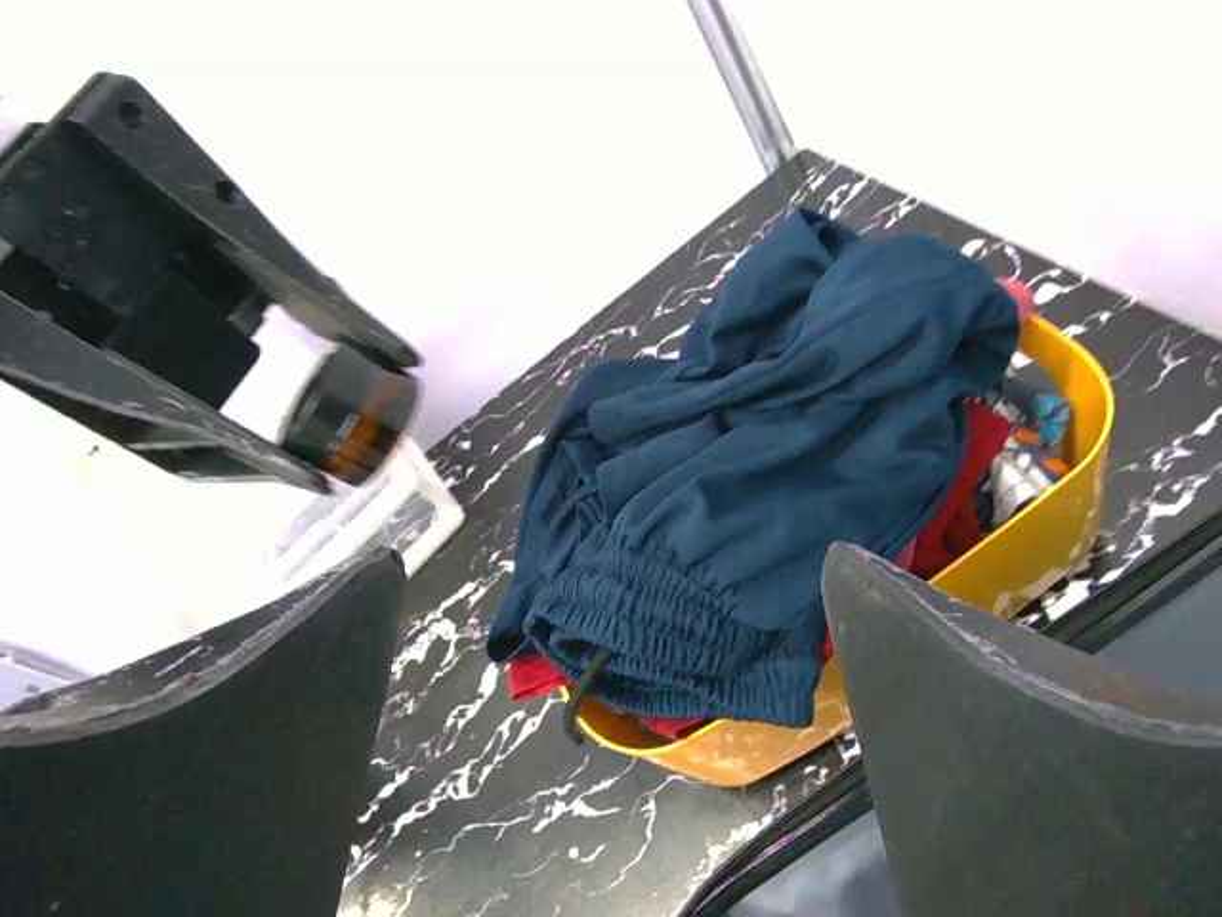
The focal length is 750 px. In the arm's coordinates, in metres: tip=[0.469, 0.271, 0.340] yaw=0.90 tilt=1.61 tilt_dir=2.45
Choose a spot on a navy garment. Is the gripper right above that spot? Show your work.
Navy garment: pixel (697, 482)
Going straight down, the gripper lands at: (936, 902)
Error right in the image ≈ -0.021 m
Error up in the image ≈ 0.118 m
Image right, in the arm's axes = (cos(yaw), sin(yaw)) = (cos(0.90), sin(0.90)) = (0.622, 0.783)
Image up, in the arm's axes = (-sin(yaw), cos(yaw)) = (-0.783, 0.622)
Move = error right * image right + error up * image up = -0.021 * (0.622, 0.783) + 0.118 * (-0.783, 0.622) = (-0.105, 0.057) m
Target = tip + move = (0.469, 0.271) + (-0.105, 0.057) = (0.364, 0.328) m
Length of the move = sqrt((-0.105)^2 + 0.057^2) = 0.119 m
Lined up (within 0.02 m)? 0.119 >= 0.02, so no
